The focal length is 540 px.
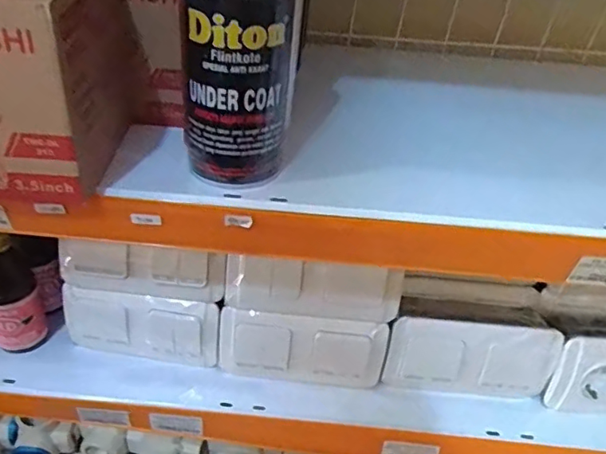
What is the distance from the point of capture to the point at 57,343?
0.525 m

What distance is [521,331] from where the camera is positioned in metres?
0.497

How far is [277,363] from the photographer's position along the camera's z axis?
49.8 centimetres

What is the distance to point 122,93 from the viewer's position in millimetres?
376

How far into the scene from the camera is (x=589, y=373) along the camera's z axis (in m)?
0.521

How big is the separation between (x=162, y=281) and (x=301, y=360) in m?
0.147

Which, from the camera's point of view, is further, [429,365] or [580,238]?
[429,365]

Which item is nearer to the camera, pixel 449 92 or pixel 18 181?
pixel 18 181

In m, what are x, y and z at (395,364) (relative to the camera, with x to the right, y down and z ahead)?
(0.085, 0.129, 0.507)

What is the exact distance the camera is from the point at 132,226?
1.172 ft

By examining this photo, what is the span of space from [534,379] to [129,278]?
0.377 m

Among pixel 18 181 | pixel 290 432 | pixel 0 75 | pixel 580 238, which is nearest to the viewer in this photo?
pixel 0 75

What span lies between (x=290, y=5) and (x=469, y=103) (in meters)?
0.268

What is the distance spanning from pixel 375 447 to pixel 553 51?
47.8 cm

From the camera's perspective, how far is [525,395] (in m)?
0.525

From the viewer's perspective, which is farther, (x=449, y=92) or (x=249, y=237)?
(x=449, y=92)

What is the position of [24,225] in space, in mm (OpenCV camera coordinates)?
(-192, -1, 359)

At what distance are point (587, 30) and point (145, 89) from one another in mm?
499

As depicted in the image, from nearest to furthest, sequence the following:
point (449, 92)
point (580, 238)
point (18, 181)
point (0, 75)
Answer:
point (0, 75) → point (18, 181) → point (580, 238) → point (449, 92)

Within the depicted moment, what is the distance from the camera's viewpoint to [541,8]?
2.089 feet

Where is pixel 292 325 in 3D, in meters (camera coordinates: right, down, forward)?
(-0.010, 0.089, 0.483)

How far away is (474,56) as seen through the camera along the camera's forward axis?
2.170 feet

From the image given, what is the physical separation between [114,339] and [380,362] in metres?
0.255
